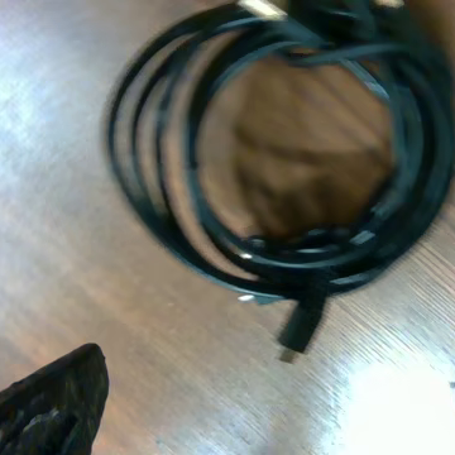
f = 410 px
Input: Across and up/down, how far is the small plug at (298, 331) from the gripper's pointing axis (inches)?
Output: Right 0.2 in, down 1.6 in
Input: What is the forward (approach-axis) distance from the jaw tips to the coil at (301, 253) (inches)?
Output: About 3.5 in
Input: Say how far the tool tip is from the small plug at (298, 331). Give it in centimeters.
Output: About 8.0 cm
